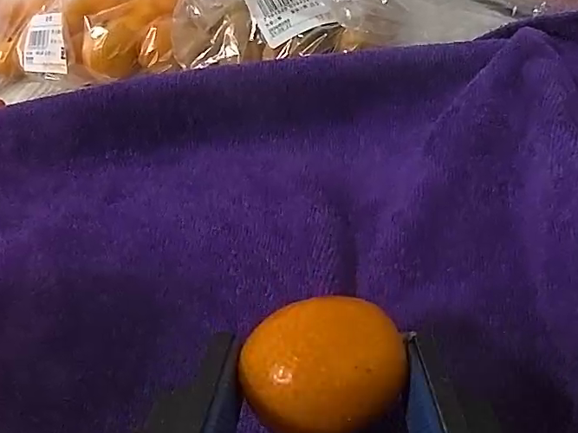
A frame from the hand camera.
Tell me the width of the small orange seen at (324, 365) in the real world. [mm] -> My estimate is 34 mm.
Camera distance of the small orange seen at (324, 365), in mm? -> Approximately 100 mm.
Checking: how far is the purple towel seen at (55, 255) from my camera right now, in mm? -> I'd say 189 mm.
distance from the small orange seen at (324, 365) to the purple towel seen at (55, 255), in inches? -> 5.4 in
